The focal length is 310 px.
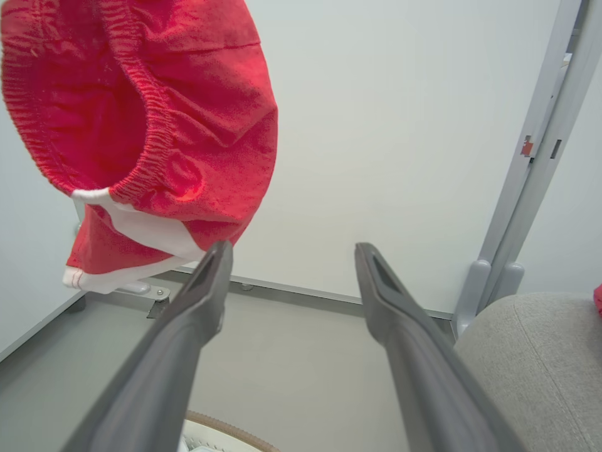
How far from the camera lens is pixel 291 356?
71.5 centimetres

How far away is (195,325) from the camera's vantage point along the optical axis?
0.078 meters

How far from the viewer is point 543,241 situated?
654 mm

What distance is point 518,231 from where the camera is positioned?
2.153 ft

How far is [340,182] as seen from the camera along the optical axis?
2.239 feet

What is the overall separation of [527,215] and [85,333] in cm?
105.1

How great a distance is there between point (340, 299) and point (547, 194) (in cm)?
49.2

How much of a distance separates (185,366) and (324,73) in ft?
2.044

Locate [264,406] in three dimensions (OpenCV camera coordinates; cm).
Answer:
(-7.2, 36.0, 60.8)

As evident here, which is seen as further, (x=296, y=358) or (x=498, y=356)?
(x=296, y=358)

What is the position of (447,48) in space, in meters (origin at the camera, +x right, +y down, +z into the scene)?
(0.255, -0.309, 0.544)

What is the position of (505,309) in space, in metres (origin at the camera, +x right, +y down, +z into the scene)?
(0.278, 0.114, 0.432)

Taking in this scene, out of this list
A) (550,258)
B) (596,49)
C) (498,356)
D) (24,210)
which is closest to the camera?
(498,356)

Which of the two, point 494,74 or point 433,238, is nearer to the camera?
point 494,74

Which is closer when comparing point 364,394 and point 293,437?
point 293,437

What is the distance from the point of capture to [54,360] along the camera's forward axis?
0.667 metres

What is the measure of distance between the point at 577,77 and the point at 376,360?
0.665 metres

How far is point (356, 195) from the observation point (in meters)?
0.687

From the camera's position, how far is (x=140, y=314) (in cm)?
80.7

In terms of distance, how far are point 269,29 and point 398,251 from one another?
1.762 ft

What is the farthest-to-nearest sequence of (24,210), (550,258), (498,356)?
(550,258) → (24,210) → (498,356)

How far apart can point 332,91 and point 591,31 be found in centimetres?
42.9

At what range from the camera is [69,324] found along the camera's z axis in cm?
76.3
